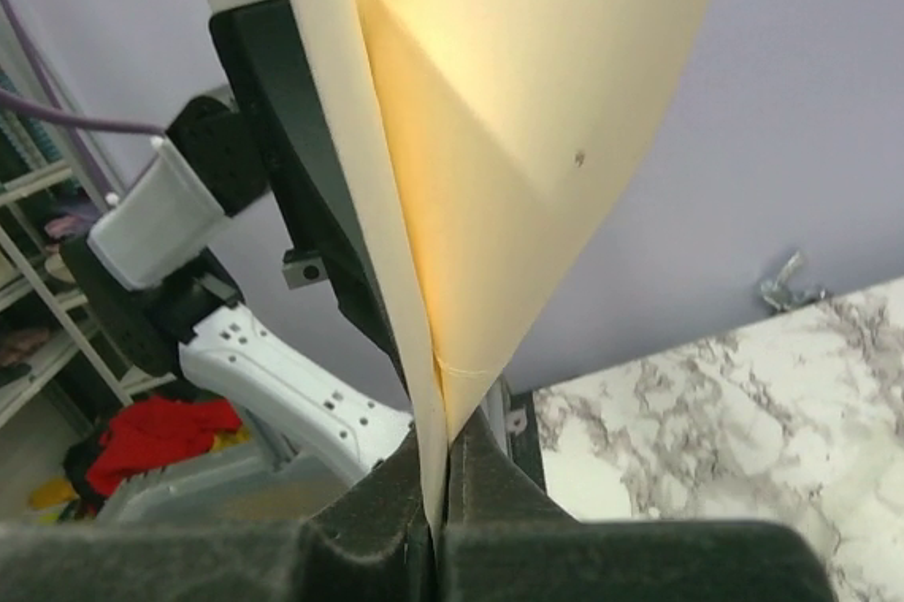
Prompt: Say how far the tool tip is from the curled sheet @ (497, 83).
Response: approximately 8.1 cm

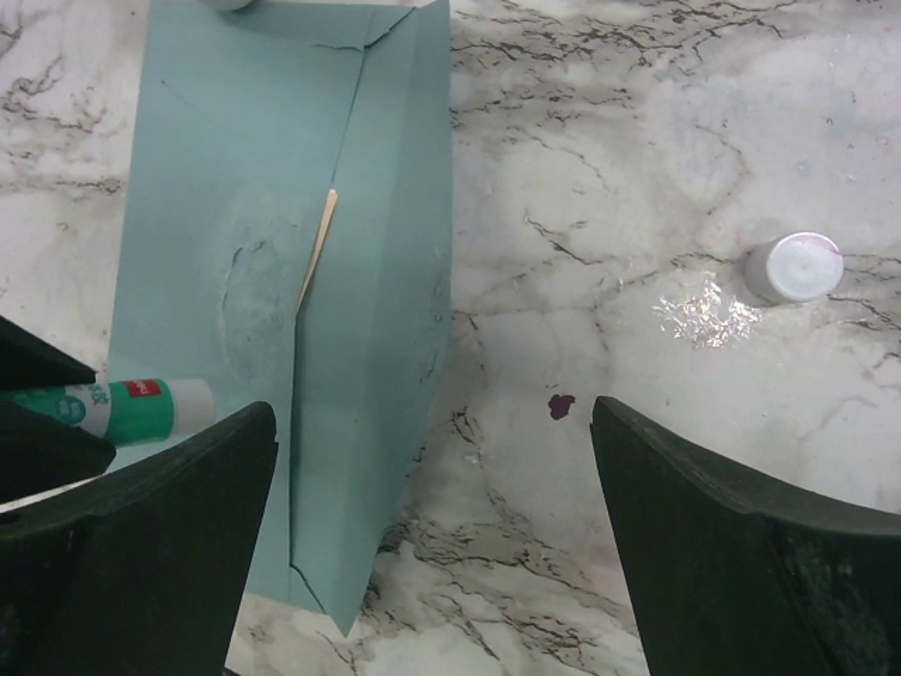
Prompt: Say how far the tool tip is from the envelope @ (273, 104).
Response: approximately 13.6 cm

